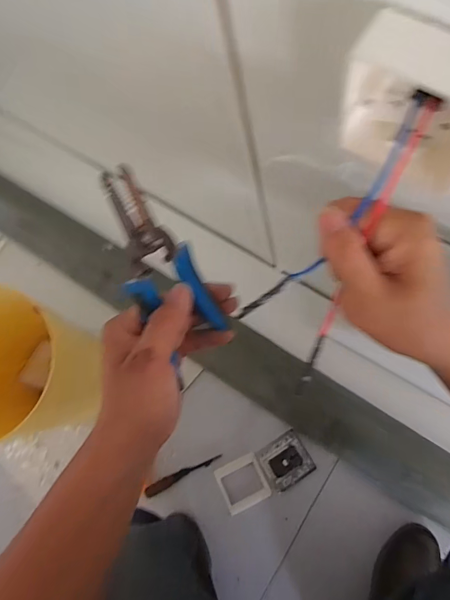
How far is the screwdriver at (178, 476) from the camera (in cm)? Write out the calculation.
Edge pixels: (145, 496), (220, 454)
True size across the view ≈ 16.3 cm
Size in the image = sqrt((220 - 145)^2 + (496 - 454)^2) = 86 px
Focal length ≈ 390 px
Distance from the camera = focal length * true size / size in the image = 390 * 16.3 / 86 = 73.9 cm
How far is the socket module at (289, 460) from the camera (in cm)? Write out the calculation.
Edge pixels: (264, 476), (307, 450)
True size across the view ≈ 9.5 cm
Size in the image = sqrt((307 - 264)^2 + (476 - 450)^2) = 50 px
Distance from the camera = focal length * true size / size in the image = 390 * 9.5 / 50 = 74.1 cm
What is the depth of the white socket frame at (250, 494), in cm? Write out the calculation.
Edge pixels: (231, 461), (253, 506)
True size across the view ≈ 9.4 cm
Size in the image = sqrt((253 - 231)^2 + (506 - 461)^2) = 50 px
Distance from the camera = focal length * true size / size in the image = 390 * 9.4 / 50 = 73.3 cm
